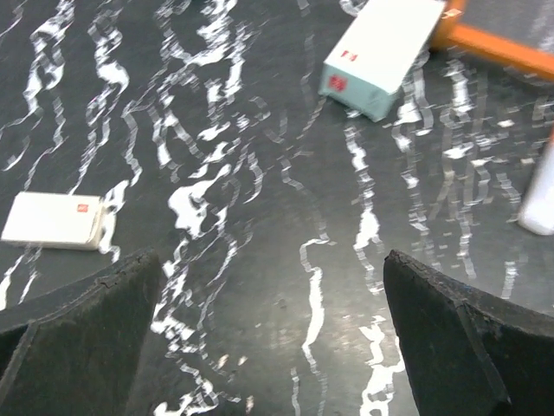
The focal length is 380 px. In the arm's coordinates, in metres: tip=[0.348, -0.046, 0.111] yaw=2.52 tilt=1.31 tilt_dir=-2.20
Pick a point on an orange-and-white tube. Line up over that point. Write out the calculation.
Orange-and-white tube: at (547, 198)
Going straight down, the gripper lands at: (266, 304)
Gap right in the image ≈ 0.200 m
Gap up in the image ≈ 0.074 m
Image right, in the arm's axes = (cos(yaw), sin(yaw)) = (cos(2.52), sin(2.52)) = (-0.813, 0.582)
Image up, in the arm's axes = (-sin(yaw), cos(yaw)) = (-0.582, -0.813)
Move = gap right × image right + gap up × image up = 0.200 × (-0.813, 0.582) + 0.074 × (-0.582, -0.813) = (-0.206, 0.056) m
Target = tip + move = (0.348, -0.046) + (-0.206, 0.056) = (0.142, 0.010) m
Distance to move = √((-0.206)² + 0.056²) = 0.213 m
Lined up already (within 0.02 m)? 0.213 ≥ 0.02, so no
